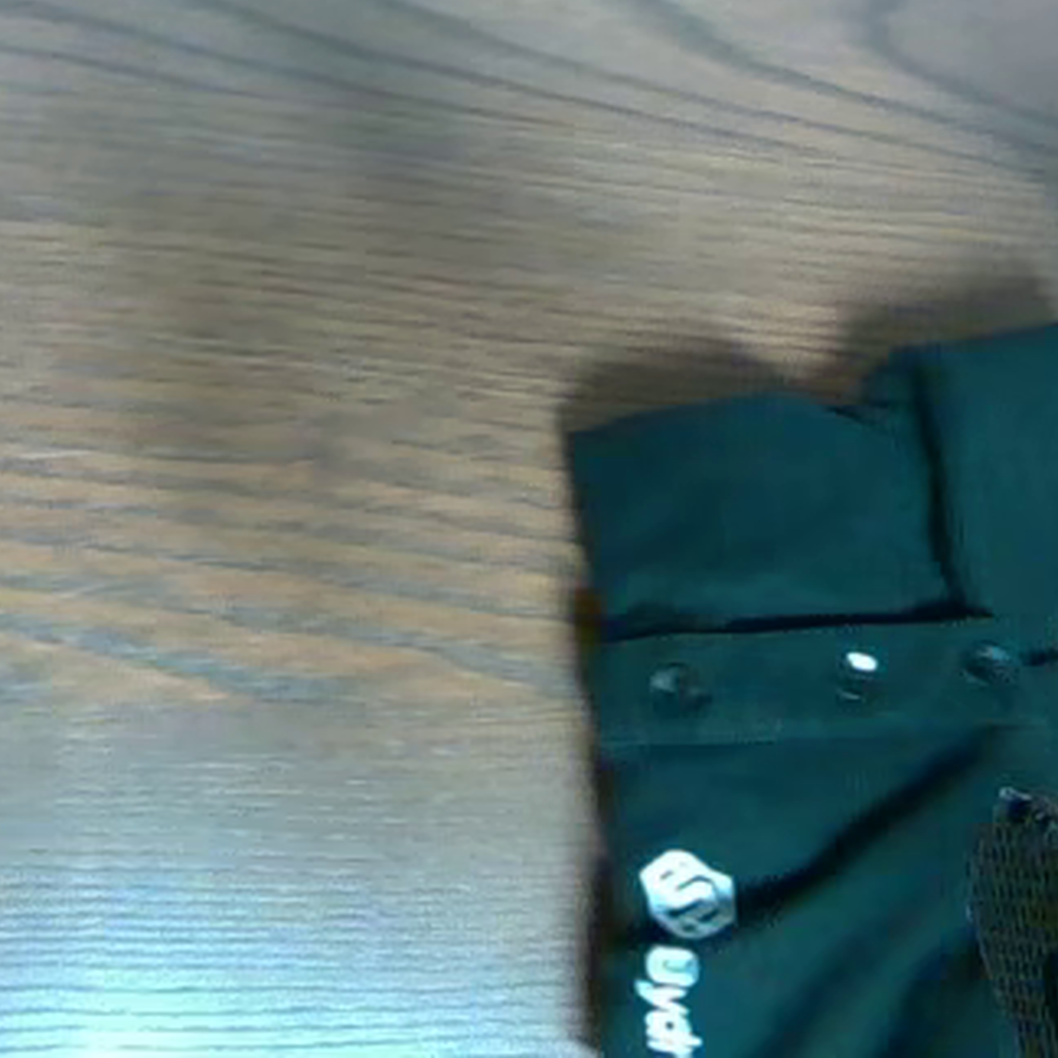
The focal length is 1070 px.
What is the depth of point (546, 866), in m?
0.308
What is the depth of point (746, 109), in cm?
37.9
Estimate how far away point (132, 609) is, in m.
0.301
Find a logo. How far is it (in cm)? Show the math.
Location: (690, 909)
Endpoints: (644, 894), (733, 894)
Span in pixels = 733 - 644 = 89 px
True span ≈ 2.3 cm
Distance from the camera = focal length × true span / span in pixels = 1070 × 2.3 / 89 = 27.7 cm
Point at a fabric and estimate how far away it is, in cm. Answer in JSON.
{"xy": [844, 553], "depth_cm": 29.0}
